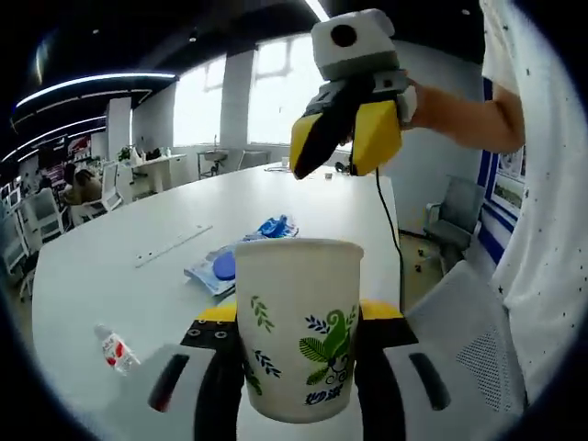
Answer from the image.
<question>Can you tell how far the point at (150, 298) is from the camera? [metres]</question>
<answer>Looks like 0.280 metres.</answer>
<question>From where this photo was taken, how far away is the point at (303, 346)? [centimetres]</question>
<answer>It's roughly 6.1 centimetres from the lens.</answer>
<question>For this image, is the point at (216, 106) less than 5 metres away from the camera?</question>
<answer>Yep.</answer>
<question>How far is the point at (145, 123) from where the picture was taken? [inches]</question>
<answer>The depth is 158.4 inches.</answer>
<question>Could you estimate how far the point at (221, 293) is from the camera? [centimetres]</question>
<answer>About 32.2 centimetres from the camera.</answer>
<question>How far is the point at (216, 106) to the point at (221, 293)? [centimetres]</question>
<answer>approx 365.6 centimetres</answer>
